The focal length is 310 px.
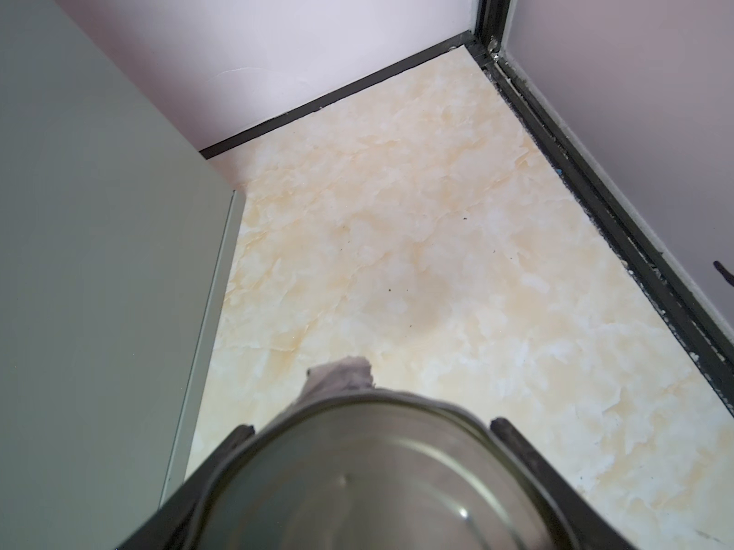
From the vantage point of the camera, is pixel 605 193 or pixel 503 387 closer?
pixel 503 387

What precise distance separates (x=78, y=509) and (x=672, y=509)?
403 mm

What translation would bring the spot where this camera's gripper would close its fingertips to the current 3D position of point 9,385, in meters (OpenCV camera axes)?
(-0.194, 0.010, 0.077)

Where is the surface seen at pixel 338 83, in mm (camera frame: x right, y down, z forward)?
(-40, -257, 431)

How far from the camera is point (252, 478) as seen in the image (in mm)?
65

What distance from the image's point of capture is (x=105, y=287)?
22.2 centimetres

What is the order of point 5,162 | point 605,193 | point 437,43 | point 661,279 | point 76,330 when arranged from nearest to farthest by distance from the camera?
point 5,162 < point 76,330 < point 661,279 < point 605,193 < point 437,43

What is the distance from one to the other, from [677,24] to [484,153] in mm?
166

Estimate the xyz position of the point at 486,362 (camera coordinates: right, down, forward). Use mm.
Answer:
(106, 72, 273)

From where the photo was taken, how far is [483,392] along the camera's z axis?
267 mm

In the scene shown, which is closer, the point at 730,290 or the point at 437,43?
the point at 730,290

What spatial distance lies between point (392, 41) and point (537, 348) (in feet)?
1.318

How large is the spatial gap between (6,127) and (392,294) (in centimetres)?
27.8

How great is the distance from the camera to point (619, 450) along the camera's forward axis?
238 millimetres

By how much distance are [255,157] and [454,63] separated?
28.2 cm

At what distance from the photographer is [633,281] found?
0.271m

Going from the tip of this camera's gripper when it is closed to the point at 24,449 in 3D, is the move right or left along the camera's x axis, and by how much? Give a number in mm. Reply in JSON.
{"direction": "left", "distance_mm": 192}

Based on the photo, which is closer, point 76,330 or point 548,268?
point 76,330

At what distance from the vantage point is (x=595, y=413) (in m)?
0.248

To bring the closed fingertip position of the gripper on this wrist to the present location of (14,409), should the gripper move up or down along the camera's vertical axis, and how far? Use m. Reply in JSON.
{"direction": "down", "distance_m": 0.023}

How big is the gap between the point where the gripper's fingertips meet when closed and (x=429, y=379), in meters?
0.194

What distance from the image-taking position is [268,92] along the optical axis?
0.413 m

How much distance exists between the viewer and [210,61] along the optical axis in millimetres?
366

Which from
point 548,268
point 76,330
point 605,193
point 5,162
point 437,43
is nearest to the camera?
point 5,162

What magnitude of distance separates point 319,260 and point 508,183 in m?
0.216

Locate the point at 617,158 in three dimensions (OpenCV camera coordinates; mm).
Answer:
(274, -119, 327)

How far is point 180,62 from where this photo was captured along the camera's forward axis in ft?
1.170
